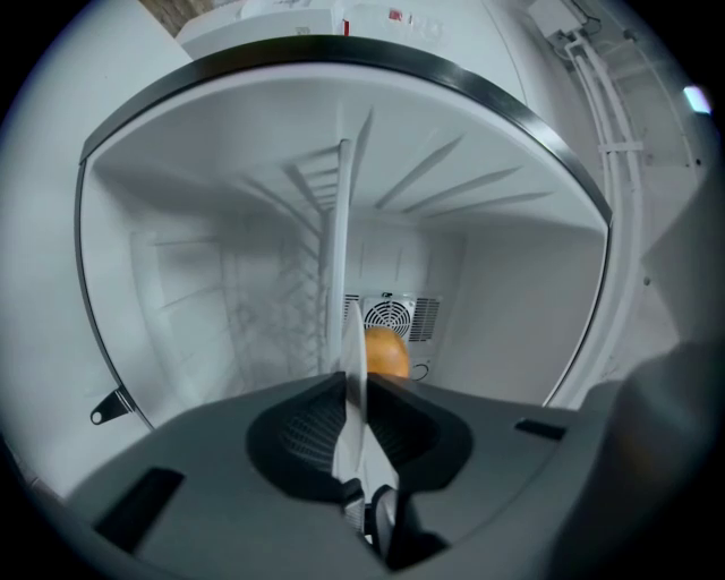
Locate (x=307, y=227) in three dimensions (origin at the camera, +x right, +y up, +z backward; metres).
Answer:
(-0.079, 0.091, -0.233)

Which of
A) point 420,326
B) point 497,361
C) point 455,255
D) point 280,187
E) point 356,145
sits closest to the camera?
point 356,145

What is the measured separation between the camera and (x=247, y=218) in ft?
0.699

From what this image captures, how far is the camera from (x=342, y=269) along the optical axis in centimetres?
8.5

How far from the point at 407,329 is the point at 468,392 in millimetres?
157

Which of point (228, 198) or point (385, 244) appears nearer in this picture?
point (228, 198)

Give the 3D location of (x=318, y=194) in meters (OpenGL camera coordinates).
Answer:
(-0.044, 0.098, -0.159)

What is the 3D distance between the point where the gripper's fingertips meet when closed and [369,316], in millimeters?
171

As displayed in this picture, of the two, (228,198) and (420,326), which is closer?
(228,198)

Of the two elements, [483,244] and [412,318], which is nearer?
[483,244]

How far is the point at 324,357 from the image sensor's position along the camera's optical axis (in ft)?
0.979

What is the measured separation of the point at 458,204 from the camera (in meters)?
0.145

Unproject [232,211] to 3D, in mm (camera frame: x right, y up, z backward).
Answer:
(-178, 108, -191)

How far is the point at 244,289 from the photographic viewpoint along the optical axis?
0.241 metres

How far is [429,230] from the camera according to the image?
0.846 ft

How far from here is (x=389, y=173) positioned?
0.105m

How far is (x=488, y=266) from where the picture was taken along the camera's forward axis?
0.741 ft

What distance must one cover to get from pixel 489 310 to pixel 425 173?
0.740 ft

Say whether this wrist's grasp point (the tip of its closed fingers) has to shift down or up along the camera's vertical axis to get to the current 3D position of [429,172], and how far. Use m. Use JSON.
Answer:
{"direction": "up", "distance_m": 0.129}

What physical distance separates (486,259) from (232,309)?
1.322 ft

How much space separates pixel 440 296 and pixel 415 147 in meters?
0.264

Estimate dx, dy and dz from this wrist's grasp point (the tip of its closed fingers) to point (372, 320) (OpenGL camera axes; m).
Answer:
(0.009, 0.002, -0.172)

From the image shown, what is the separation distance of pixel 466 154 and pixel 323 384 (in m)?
0.141

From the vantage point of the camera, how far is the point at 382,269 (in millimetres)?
267

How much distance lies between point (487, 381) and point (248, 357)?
1.324 ft

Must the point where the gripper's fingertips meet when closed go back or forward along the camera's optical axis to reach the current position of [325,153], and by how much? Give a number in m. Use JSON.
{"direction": "back", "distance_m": 0.030}

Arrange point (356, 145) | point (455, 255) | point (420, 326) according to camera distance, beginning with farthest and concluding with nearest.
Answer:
1. point (420, 326)
2. point (455, 255)
3. point (356, 145)
